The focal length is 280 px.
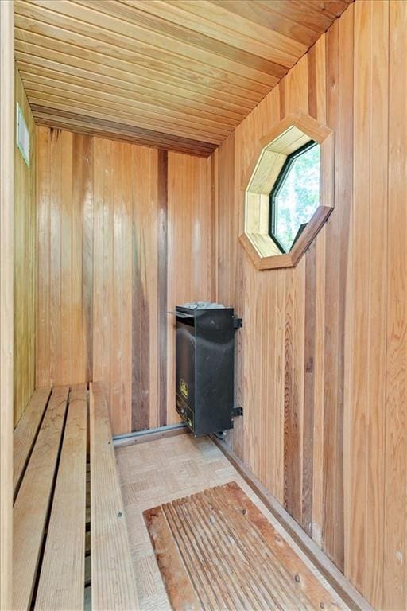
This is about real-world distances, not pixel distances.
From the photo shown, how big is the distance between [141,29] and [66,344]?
2.04 metres

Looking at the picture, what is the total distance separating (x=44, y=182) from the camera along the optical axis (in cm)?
217

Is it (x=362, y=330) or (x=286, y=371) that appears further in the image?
(x=286, y=371)

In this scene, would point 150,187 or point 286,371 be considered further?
point 150,187

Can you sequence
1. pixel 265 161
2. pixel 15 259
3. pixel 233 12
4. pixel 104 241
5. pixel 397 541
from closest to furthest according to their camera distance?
1. pixel 397 541
2. pixel 233 12
3. pixel 15 259
4. pixel 265 161
5. pixel 104 241

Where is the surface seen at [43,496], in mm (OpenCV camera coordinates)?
(-647, 772, 1142)

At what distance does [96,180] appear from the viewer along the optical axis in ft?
7.61

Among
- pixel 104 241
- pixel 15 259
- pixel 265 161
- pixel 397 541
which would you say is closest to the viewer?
pixel 397 541

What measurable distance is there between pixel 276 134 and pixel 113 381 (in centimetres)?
220

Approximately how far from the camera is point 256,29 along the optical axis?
133cm

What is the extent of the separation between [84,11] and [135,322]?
6.25 feet

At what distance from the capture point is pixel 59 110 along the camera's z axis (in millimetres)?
1954

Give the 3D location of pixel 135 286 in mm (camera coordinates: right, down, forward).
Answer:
(-595, -170, 2473)

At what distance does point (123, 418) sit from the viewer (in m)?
2.45

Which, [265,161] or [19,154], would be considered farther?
[265,161]

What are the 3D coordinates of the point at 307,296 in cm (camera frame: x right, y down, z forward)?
(55, -5, 151)

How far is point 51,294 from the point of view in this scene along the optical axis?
222cm

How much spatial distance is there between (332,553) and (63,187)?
285 cm

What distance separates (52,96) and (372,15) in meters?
1.78

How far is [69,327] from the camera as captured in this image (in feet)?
7.48

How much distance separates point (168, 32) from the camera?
4.45ft

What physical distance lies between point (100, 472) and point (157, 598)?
0.55m

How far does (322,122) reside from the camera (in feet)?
4.58
